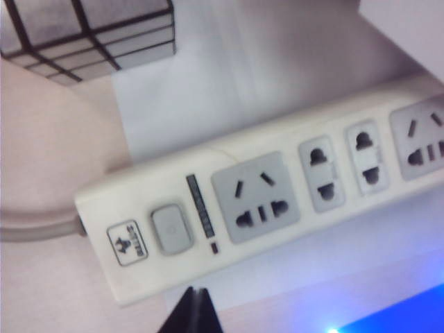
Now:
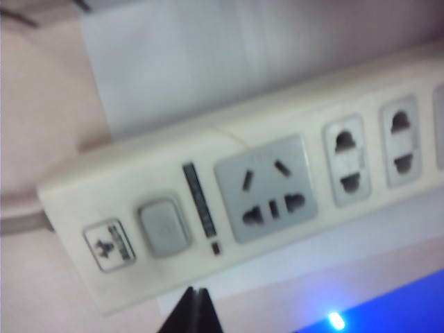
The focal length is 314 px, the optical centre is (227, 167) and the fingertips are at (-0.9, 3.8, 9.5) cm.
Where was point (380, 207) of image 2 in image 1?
[355, 213]
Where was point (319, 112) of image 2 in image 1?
[294, 134]
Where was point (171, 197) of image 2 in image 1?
[177, 203]
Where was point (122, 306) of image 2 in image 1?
[137, 300]
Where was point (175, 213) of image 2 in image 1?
[180, 216]
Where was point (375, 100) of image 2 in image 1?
[340, 124]
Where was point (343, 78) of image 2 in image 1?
[315, 109]
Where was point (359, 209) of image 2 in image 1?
[337, 215]
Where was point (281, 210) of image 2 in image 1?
[268, 215]
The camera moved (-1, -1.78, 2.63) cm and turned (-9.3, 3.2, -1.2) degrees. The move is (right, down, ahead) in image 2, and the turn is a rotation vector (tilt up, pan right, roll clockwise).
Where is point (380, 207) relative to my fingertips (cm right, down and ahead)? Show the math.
Match in image 1: (355, 213)
Lens distortion: small
Without the rotation = (355, 213) rotated by (9.3, -3.2, 1.2) degrees = (333, 164)
Parallax in x = 333 - 380 = -47 px
Pixels from centre = 333 - 227 = 106 px
Depth = (focal length · move right - pixels from centre · move ahead) / parallax = (314 · (-1) - 106 · 2.63) / (-47) = (-314 - 278.78) / (-47) = -592.78 / (-47) = 12.6 cm
Right of the camera = (x - centre x) · depth / focal length = (380 - 227) · 12.6 / 314 = 6.1 cm
Down from the camera = (y - centre y) · depth / focal length = (207 - 167) · 12.6 / 314 = 1.6 cm
From the fingertips = (right, down, depth) - fingertips = (6.1, 1.6, 12.6) - (-0.9, 3.8, 9.5) = (7.0, -2.2, 3.1) cm
Between the fingers? no
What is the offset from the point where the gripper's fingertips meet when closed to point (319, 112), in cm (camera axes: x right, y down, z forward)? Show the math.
Match in image 1: (294, 134)
Lens distortion: small
Without the rotation = (294, 134) rotated by (9.3, -3.2, 1.2) degrees = (279, 83)
Parallax in x = 279 - 319 = -40 px
Pixels from centre = 279 - 227 = 52 px
Depth = (focal length · move right - pixels from centre · move ahead) / parallax = (314 · (-1) - 52 · 2.63) / (-40) = (-314 - 136.76) / (-40) = -450.76 / (-40) = 11.3 cm
Right of the camera = (x - centre x) · depth / focal length = (319 - 227) · 11.3 / 314 = 3.3 cm
Down from the camera = (y - centre y) · depth / focal length = (112 - 167) · 11.3 / 314 = -2.0 cm
From the fingertips = (right, down, depth) - fingertips = (3.3, -2.0, 11.3) - (-0.9, 3.8, 9.5) = (4.2, -5.8, 1.8) cm
Between the fingers? no
